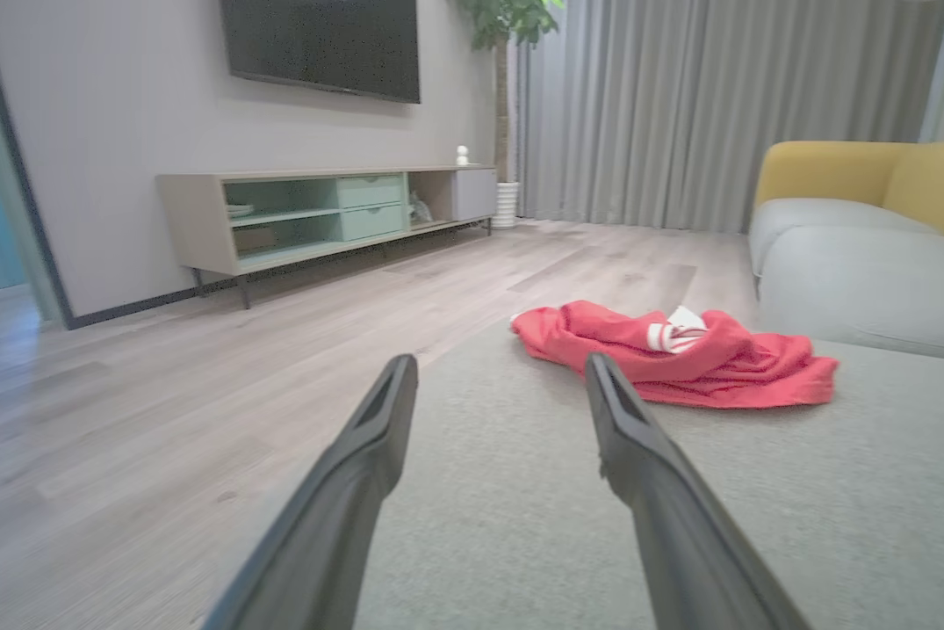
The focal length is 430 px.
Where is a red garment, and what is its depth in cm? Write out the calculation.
Location: (742, 369)
Endpoints: (524, 345), (835, 367)
Span in pixels = sqrt((835 - 524)**2 + (367 - 345)**2) = 312 px
Actual span ~ 26.0 cm
Distance from the camera = focal length * actual span / span in pixels = 430 * 26.0 / 312 = 35.8 cm
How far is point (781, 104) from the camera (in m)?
3.012
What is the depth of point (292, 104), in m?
2.042
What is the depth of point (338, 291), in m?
1.939
